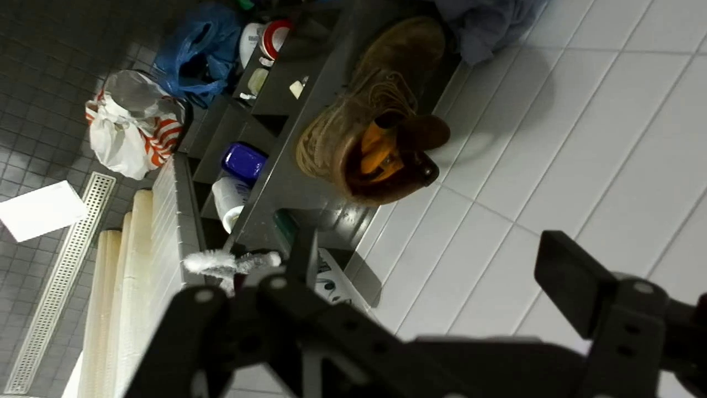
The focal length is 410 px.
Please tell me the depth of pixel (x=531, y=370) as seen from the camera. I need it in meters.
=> 0.086
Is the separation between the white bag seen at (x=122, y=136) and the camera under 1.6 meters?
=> Yes.
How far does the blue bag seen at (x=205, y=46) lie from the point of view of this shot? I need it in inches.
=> 44.3
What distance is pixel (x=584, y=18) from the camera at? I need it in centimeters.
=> 50.1
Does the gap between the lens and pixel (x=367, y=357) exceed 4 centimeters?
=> Yes.
